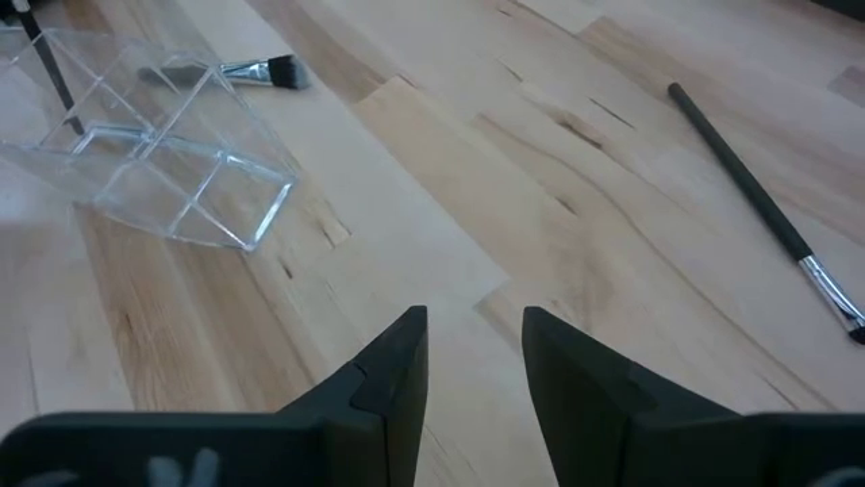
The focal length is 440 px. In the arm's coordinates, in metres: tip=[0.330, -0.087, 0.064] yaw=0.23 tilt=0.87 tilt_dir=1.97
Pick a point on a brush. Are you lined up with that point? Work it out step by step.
Brush: pixel (277, 72)
Going straight down, the gripper lands at: (497, 381)
Gap right in the image ≈ -0.126 m
Gap up in the image ≈ 0.193 m
Image right, in the arm's axes = (cos(yaw), sin(yaw)) = (cos(0.23), sin(0.23)) = (0.974, 0.228)
Image up, in the arm's axes = (-sin(yaw), cos(yaw)) = (-0.228, 0.974)
Move = gap right × image right + gap up × image up = -0.126 × (0.974, 0.228) + 0.193 × (-0.228, 0.974) = (-0.167, 0.159) m
New position = tip + move = (0.330, -0.087) + (-0.167, 0.159) = (0.163, 0.072) m
Length of the move = √((-0.167)² + 0.159²) = 0.231 m
Lined up (within 0.02 m)? 0.231 ≥ 0.02, so no
